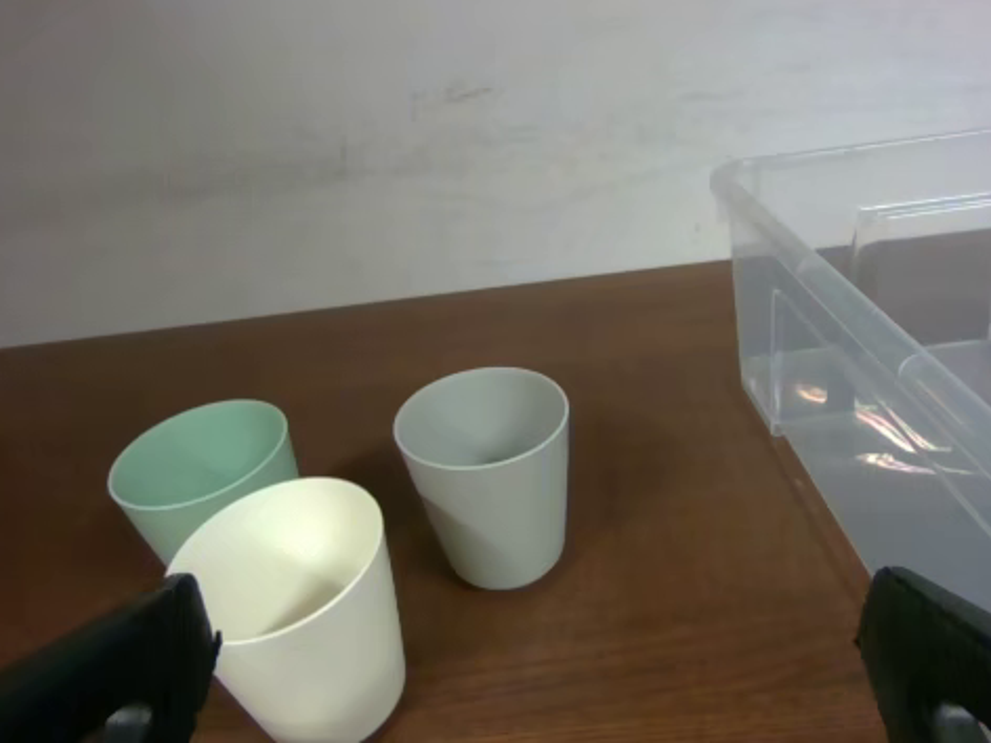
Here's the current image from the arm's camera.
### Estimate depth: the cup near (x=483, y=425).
33.9 centimetres

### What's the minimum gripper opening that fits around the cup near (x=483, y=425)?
6.3 centimetres

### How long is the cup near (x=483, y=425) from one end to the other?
10.0 centimetres

